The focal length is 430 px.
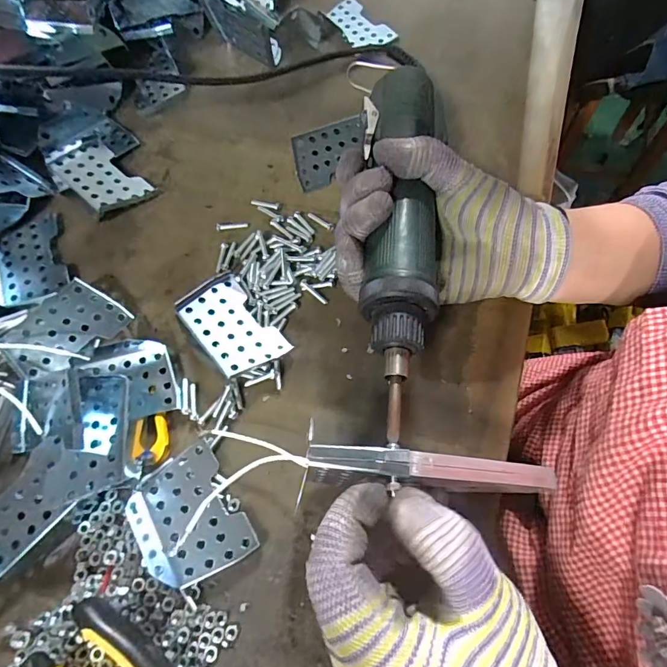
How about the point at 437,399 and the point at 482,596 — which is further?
the point at 437,399

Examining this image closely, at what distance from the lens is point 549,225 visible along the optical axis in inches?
9.65

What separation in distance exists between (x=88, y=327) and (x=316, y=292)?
0.501 feet

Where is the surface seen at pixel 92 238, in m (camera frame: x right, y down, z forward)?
(-0.174, -0.071, 0.340)

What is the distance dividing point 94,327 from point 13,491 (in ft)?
0.340

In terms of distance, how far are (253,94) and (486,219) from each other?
0.242 meters

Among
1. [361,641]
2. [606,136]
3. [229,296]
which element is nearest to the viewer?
[361,641]

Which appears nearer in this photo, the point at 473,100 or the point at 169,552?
the point at 169,552

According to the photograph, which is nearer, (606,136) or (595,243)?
(595,243)

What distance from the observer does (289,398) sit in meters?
0.280

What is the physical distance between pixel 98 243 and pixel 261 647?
0.286 meters

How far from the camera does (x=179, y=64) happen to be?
383 mm

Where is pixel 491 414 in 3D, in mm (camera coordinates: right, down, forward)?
(101, 50, 261)

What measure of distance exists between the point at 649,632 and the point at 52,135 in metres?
0.488

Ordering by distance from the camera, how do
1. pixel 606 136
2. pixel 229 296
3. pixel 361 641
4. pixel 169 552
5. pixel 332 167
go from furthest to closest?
1. pixel 606 136
2. pixel 332 167
3. pixel 229 296
4. pixel 169 552
5. pixel 361 641

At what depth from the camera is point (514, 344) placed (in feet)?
0.896

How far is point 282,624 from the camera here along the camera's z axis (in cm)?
23.9

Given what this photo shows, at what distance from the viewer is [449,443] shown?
10.20 inches

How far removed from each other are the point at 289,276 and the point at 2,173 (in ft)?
0.737

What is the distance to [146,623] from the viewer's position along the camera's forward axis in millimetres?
244

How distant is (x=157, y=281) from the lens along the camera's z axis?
324 millimetres

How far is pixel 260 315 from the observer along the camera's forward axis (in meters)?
0.300

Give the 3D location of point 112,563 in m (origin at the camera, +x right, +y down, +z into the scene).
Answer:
(-0.119, 0.127, 0.258)
